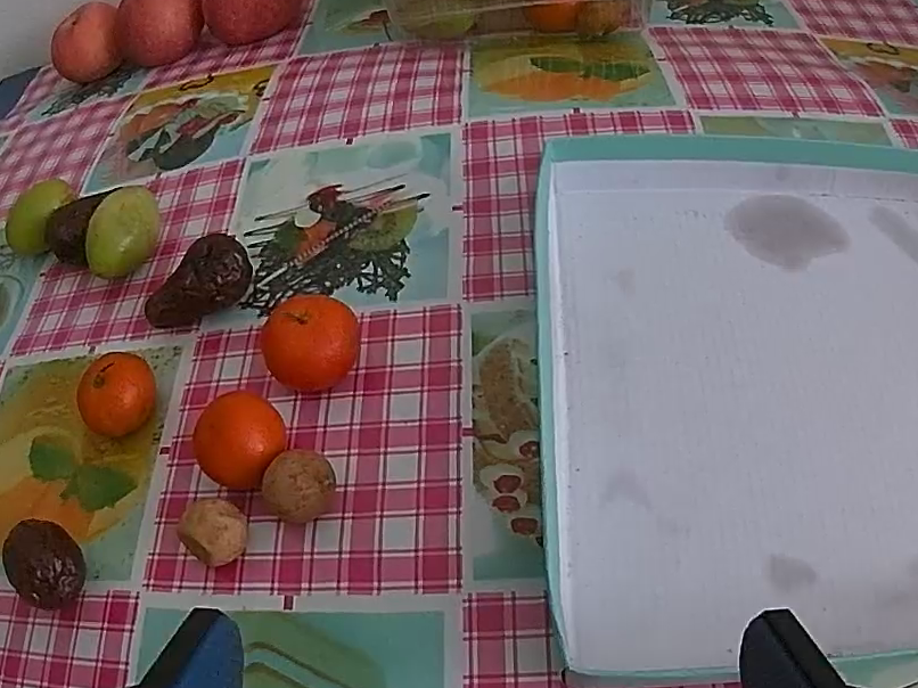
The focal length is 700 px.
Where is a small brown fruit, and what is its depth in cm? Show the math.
Location: (296, 486)
Opposite edges: (285, 519), (310, 451)
Apparent size = √((310 − 285)² + (519 − 451)²) = 72 px
Physical size ≈ 2.5 cm
Depth = focal length × physical size / apparent size = 700 × 2.5 / 72 = 24.3 cm
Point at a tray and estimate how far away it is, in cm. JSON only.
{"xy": [878, 393], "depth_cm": 24.8}
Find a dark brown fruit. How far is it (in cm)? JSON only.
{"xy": [43, 563], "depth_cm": 22.1}
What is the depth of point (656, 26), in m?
0.413
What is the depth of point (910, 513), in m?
0.222
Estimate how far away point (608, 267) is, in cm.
29.3
